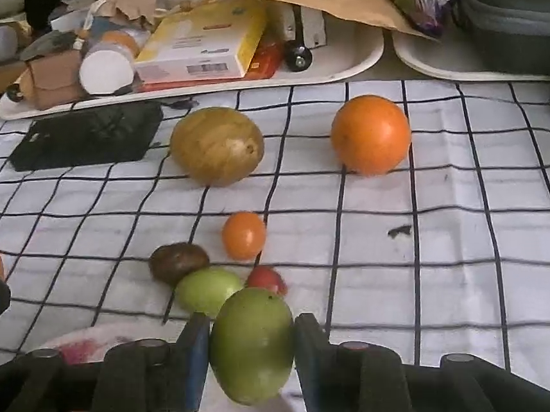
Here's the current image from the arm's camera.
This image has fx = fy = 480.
- Right or left: which direction should I push the small orange fruit seen at (370,134) to close its gap with the photo's centre line?
- left
- Cutting the photo along a vertical line between the tan oval fruit seen at (217,142) and the small orange fruit seen at (370,134), which half, left or right, would the small orange fruit seen at (370,134) end up in?
- right
